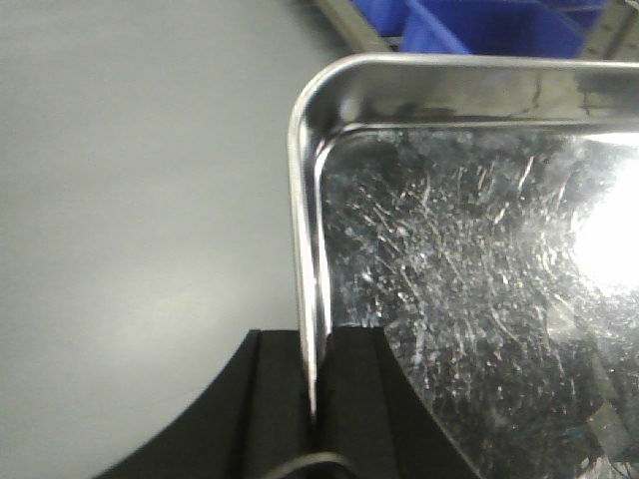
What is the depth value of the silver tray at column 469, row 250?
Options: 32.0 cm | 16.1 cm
16.1 cm
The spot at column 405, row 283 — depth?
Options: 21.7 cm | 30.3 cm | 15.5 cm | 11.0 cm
15.5 cm
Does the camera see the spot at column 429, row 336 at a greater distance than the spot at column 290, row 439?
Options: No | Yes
Yes
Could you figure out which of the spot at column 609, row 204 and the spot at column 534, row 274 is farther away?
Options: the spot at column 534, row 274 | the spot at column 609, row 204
the spot at column 609, row 204
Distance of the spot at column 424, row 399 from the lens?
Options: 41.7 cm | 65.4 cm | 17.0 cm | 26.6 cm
17.0 cm
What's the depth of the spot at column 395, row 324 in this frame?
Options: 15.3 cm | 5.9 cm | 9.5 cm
15.3 cm
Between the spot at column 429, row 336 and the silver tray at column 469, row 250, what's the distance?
3.1 cm
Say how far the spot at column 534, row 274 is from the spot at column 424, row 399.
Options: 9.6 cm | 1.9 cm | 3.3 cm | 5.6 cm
5.6 cm
